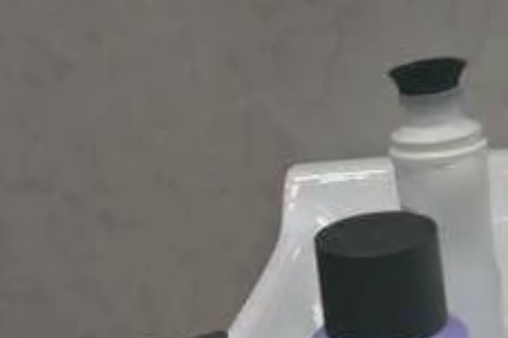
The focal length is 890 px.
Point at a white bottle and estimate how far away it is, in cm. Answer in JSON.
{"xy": [439, 146], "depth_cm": 34.6}
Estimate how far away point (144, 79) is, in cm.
52.8
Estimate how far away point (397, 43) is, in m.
0.51
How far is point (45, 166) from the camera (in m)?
0.55
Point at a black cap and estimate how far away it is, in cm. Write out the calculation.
Pixel: (379, 263)
Endpoints: (322, 287), (442, 273)
Size in pixels = sqrt((442 - 322)**2 + (287 - 273)**2) = 121 px
Physical size ~ 3.3 cm
Depth = focal length * physical size / size in pixels = 890 * 3.3 / 121 = 24.3 cm
